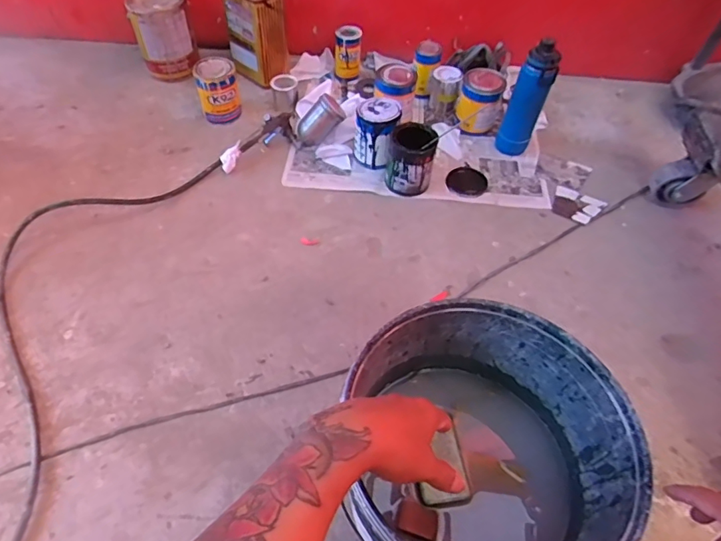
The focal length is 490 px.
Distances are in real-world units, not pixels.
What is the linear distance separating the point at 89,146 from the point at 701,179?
142.5 cm

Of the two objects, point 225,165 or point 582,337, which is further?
point 225,165

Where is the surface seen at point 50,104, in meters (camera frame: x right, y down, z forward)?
(-0.874, -0.469, 1.315)

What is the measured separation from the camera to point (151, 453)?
0.787 m

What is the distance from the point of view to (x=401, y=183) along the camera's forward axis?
1.143m

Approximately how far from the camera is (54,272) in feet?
3.229

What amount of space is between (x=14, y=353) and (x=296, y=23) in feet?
3.790

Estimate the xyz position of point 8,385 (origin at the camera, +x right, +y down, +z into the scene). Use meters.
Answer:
(-0.629, 0.205, 0.830)

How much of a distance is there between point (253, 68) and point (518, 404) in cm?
110.9

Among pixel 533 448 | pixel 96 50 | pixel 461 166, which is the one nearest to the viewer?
pixel 533 448

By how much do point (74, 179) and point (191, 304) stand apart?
1.646 ft

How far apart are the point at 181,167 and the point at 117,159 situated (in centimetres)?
17.8

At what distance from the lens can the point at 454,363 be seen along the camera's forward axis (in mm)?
715

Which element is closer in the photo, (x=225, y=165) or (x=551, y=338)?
(x=551, y=338)

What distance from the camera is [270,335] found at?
932 millimetres

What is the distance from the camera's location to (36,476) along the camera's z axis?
740mm

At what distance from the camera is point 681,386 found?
0.917 metres

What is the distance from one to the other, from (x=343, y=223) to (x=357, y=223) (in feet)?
0.103

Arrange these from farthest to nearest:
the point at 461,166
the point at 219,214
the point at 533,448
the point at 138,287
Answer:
the point at 461,166
the point at 219,214
the point at 138,287
the point at 533,448

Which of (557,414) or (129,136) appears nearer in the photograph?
(557,414)

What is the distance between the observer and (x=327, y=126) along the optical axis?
3.943 feet

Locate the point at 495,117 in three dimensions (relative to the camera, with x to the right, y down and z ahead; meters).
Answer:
(0.341, -0.391, 1.301)

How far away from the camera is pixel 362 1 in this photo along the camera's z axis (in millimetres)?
1416
